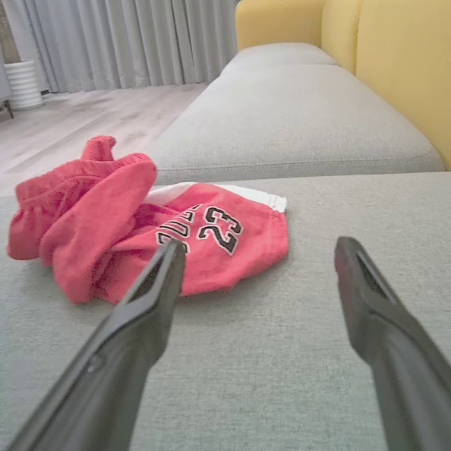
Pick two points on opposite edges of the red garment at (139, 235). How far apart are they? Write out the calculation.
Actual size ≈ 18.3 cm
Opposite edges: (15, 192), (250, 275)
Size in pixels = √((250 − 15)² + (275 − 192)²) = 249 px
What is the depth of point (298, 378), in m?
0.208
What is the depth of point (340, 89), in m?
1.000
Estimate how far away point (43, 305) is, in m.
0.268
